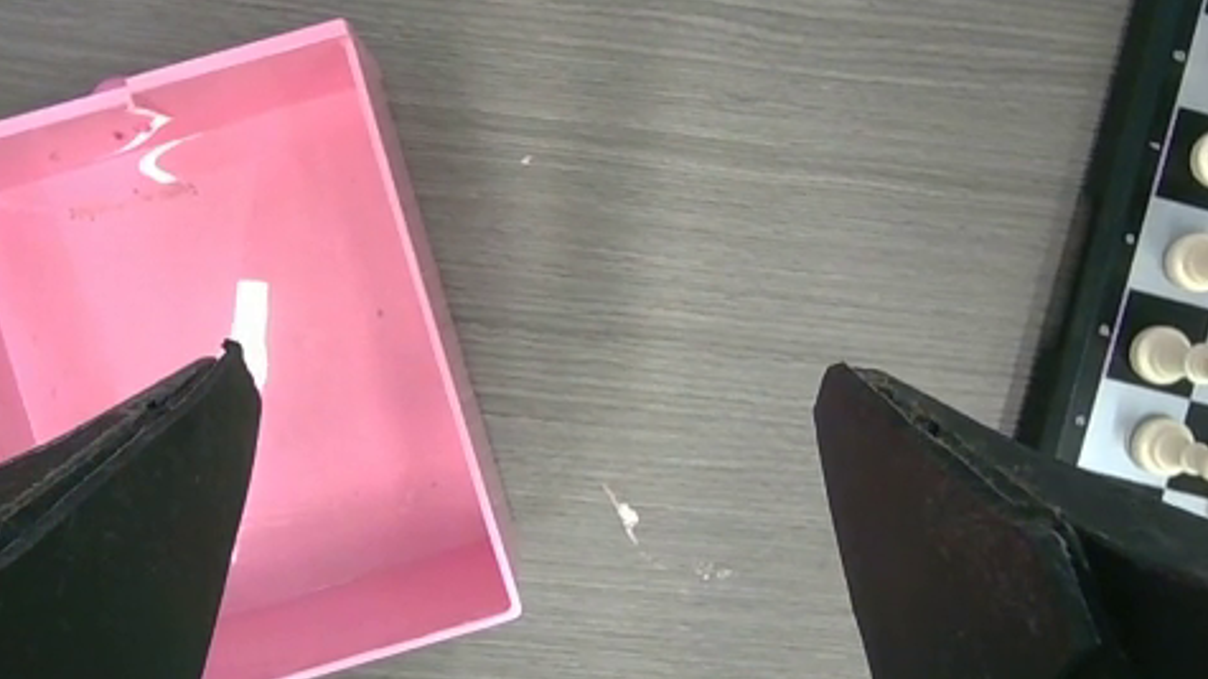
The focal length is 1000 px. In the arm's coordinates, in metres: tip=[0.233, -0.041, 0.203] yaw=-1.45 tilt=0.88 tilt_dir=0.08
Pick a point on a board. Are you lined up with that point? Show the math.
Board: pixel (1168, 97)
Spot straight below the gripper: (518, 319)
Error right in the image ≈ 0.217 m
Error up in the image ≈ 0.074 m
Image right, in the arm's axes = (cos(yaw), sin(yaw)) = (cos(-1.45), sin(-1.45)) = (0.121, -0.993)
Image up, in the arm's axes = (-sin(yaw), cos(yaw)) = (0.993, 0.121)
Move = error right × image right + error up × image up = 0.217 × (0.121, -0.993) + 0.074 × (0.993, 0.121) = (0.100, -0.207) m
Goal = tip + move = (0.233, -0.041) + (0.100, -0.207) = (0.333, -0.248) m
Length of the move = √(0.100² + (-0.207)²) = 0.230 m
Lined up (within 0.02 m)? 0.230 ≥ 0.02, so no
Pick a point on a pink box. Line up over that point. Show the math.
Pink box: pixel (34, 263)
Spot straight below the gripper: (518, 319)
Error right in the image ≈ -0.160 m
Error up in the image ≈ 0.019 m
Image right, in the arm's axes = (cos(yaw), sin(yaw)) = (cos(-1.45), sin(-1.45)) = (0.121, -0.993)
Image up, in the arm's axes = (-sin(yaw), cos(yaw)) = (0.993, 0.121)
Move = error right × image right + error up × image up = -0.160 × (0.121, -0.993) + 0.019 × (0.993, 0.121) = (0.000, 0.161) m
Goal = tip + move = (0.233, -0.041) + (0.000, 0.161) = (0.233, 0.120) m
Length of the move = √(0.000² + 0.161²) = 0.161 m
Lined up already (within 0.02 m)? 0.161 ≥ 0.02, so no
